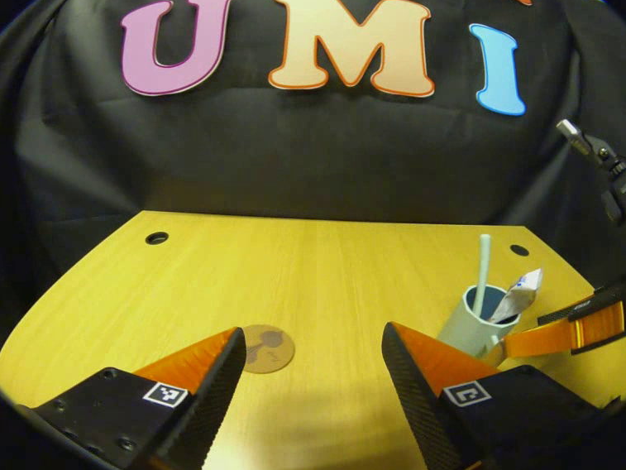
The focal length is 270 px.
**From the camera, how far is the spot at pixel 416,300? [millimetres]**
350 millimetres.

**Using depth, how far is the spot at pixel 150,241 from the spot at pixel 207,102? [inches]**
13.6 inches.

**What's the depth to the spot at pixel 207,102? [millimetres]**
438 millimetres.

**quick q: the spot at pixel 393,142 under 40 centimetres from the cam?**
No.

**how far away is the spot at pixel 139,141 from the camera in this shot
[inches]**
18.2 inches.

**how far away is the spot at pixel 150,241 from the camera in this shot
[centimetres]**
48.4 centimetres.

